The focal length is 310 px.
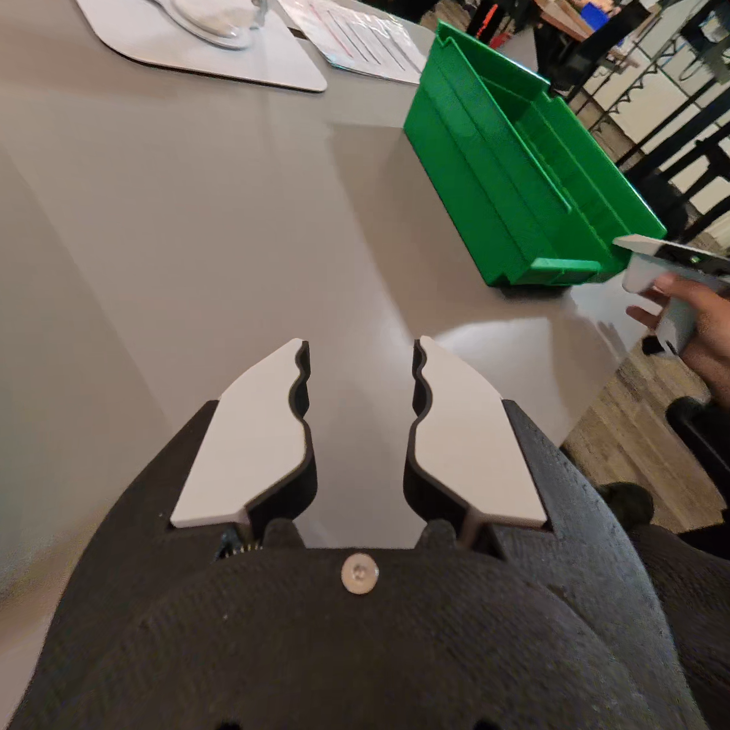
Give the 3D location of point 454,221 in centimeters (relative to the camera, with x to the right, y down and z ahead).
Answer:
(10.6, -17.0, 36.2)

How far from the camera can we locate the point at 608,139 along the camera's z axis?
4.270 m

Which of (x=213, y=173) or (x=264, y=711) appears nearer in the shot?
(x=264, y=711)

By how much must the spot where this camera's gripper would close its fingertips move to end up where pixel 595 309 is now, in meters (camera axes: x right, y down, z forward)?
(0.321, -0.067, 0.280)

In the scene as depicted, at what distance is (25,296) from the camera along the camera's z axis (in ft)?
0.514

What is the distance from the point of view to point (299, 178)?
0.934ft

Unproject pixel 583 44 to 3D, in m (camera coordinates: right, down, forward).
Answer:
(1.729, -2.536, 2.425)

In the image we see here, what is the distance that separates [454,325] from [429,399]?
211mm

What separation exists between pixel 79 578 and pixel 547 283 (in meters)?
0.410

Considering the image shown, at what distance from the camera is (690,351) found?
0.343m

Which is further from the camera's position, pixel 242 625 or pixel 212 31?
pixel 212 31

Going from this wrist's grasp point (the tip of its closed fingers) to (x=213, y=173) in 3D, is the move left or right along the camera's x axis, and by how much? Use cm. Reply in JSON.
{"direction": "left", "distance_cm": 12.0}

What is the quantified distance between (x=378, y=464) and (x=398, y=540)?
0.045m

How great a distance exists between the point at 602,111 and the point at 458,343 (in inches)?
259.57

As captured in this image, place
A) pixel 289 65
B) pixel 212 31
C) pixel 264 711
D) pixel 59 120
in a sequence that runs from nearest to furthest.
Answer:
pixel 264 711
pixel 59 120
pixel 212 31
pixel 289 65

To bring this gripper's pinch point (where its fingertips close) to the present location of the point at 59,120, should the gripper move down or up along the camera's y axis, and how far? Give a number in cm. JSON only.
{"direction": "up", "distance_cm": 15.6}

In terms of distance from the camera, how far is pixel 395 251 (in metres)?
0.298

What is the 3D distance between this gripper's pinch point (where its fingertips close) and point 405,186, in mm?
296

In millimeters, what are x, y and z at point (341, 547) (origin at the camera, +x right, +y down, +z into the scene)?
(-13, 101, 169)

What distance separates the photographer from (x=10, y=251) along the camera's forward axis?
0.163 meters

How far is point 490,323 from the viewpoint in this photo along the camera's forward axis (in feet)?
1.023

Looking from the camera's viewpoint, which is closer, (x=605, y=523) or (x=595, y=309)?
(x=605, y=523)

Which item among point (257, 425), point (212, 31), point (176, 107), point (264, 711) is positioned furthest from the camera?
point (212, 31)

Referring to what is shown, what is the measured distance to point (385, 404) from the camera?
0.719ft

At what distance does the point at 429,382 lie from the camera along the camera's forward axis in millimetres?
100

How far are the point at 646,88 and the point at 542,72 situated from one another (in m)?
2.981

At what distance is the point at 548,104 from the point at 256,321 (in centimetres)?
51.8
